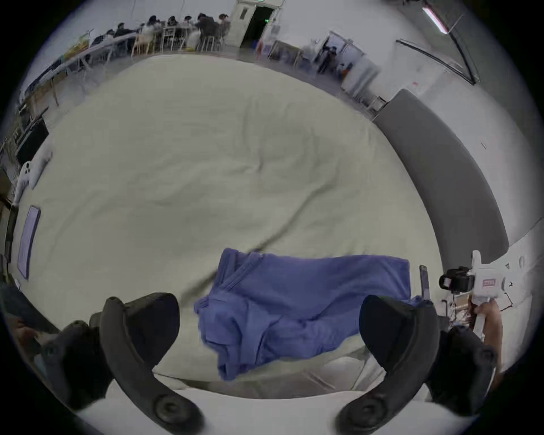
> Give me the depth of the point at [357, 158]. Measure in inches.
21.4 in.
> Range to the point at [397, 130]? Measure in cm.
92.8 cm.
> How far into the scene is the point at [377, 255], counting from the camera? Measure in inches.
12.8 in.
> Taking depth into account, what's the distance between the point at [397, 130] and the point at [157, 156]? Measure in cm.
154.4 cm.
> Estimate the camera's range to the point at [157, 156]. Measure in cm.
25.3 cm.
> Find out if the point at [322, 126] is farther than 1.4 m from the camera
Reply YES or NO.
NO.
